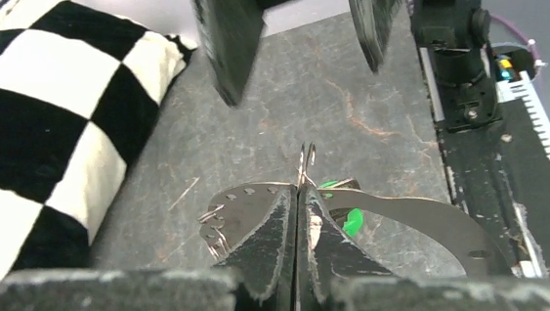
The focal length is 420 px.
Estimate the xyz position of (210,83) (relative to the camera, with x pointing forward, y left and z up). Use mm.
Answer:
(850, 127, 144)

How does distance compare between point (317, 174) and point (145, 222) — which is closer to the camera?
point (317, 174)

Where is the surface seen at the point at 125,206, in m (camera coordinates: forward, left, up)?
(0.717, 0.245, -0.084)

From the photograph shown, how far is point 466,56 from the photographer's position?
1.708 ft

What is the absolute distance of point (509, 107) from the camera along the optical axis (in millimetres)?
522

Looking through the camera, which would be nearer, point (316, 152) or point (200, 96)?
point (316, 152)

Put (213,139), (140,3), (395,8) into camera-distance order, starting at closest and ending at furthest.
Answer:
(395,8)
(213,139)
(140,3)

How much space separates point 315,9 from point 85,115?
473 mm

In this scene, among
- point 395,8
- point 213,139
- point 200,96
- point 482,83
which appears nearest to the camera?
point 395,8

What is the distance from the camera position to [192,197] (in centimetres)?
66.6

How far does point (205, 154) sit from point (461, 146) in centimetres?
40.3

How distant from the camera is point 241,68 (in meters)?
0.17

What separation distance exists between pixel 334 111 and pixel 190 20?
0.44m

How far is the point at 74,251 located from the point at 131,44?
0.39m

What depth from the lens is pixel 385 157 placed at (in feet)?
1.84

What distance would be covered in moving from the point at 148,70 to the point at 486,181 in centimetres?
61.8

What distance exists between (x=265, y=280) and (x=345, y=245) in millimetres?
24

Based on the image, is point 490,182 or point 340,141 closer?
point 490,182

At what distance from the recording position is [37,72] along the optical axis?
66.5 cm

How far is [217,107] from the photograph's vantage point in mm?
787

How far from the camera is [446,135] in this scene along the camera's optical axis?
538 millimetres

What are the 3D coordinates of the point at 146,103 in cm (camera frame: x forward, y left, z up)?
(79.7, 23.8, 9.8)

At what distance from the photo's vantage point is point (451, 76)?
550 millimetres
